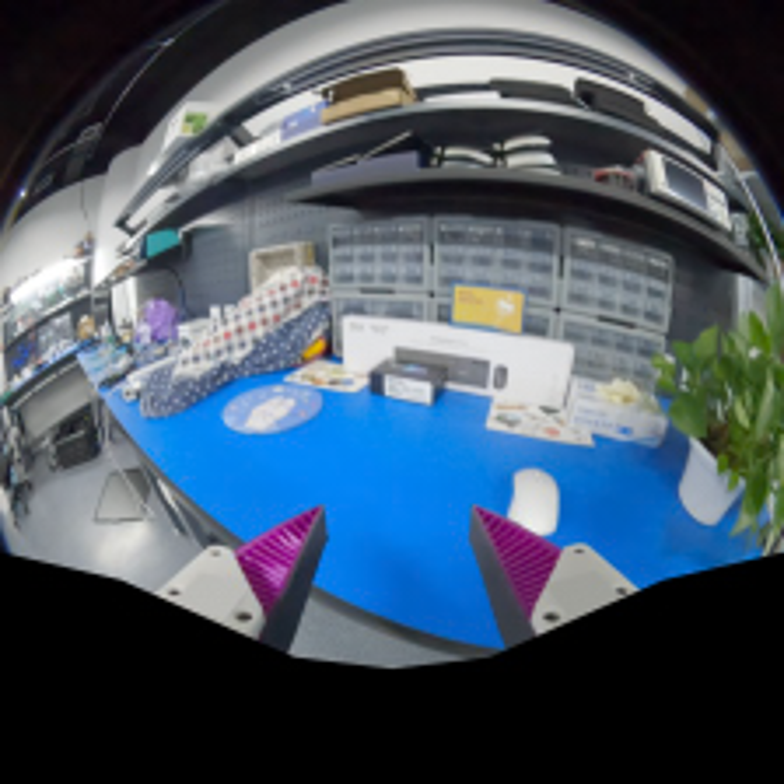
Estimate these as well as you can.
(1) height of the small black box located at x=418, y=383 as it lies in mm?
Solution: 54 millimetres
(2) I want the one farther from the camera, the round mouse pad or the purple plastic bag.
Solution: the purple plastic bag
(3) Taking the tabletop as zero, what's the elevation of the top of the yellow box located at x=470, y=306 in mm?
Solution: 220 millimetres
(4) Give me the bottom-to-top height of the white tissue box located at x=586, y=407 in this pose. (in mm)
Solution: 68 millimetres
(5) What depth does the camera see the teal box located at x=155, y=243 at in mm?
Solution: 1226 millimetres
